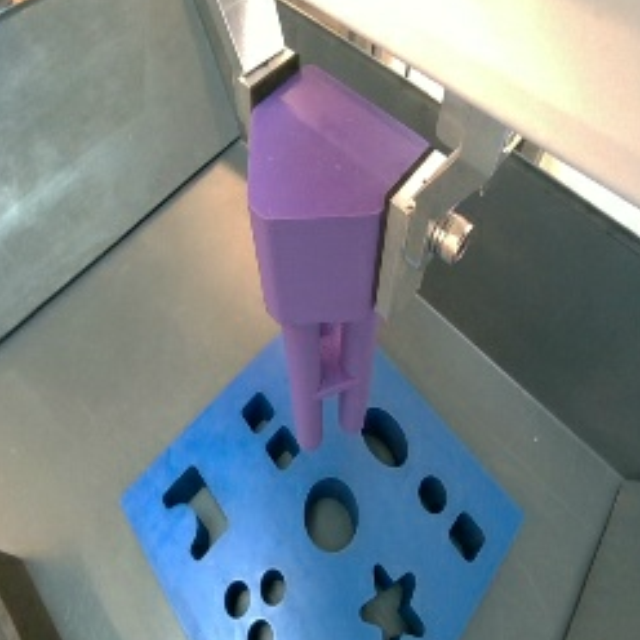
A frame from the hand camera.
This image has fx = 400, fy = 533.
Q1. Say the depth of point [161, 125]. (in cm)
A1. 48.6 centimeters

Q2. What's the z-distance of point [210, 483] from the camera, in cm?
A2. 32.1 centimeters

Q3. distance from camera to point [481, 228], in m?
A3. 0.361 meters

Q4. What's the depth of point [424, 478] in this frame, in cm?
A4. 33.1 centimeters

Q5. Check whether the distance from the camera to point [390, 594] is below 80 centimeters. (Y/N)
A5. Y

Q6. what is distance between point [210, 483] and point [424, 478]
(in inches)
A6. 6.8 inches

